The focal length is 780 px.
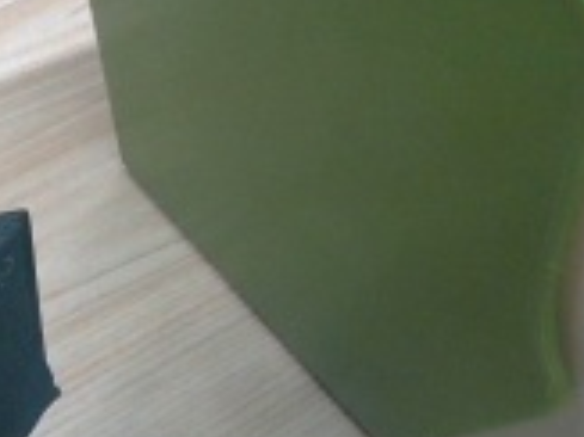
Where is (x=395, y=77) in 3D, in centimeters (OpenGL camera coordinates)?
(1.5, 2.0, -11.2)

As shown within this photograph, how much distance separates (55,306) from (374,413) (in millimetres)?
89

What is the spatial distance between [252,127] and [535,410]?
0.248 ft

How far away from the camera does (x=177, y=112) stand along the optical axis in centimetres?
18.4

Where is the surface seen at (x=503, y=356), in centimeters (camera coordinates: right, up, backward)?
(3.4, -2.2, -12.2)

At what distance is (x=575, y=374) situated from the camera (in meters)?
0.12

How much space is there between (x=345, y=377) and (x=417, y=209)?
2.57 inches

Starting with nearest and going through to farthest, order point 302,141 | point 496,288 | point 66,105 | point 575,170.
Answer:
point 575,170, point 496,288, point 302,141, point 66,105

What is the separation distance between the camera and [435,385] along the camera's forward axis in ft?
0.47

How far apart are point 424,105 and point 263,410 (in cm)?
10.2

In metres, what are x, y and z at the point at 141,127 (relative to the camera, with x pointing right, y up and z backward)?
(-0.040, 0.024, -0.209)

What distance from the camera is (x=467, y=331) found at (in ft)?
0.42

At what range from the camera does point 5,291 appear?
3.34 inches

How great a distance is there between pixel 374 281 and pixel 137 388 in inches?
2.99

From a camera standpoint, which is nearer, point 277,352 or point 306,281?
point 306,281

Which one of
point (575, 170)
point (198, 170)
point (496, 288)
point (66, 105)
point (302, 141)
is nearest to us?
point (575, 170)

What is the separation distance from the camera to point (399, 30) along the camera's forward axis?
4.22 inches

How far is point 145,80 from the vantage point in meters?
0.19

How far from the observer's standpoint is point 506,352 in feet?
0.40

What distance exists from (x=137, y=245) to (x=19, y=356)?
134mm

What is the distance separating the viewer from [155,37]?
0.17 m

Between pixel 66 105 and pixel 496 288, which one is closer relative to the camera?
pixel 496 288

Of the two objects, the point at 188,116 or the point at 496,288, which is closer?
the point at 496,288
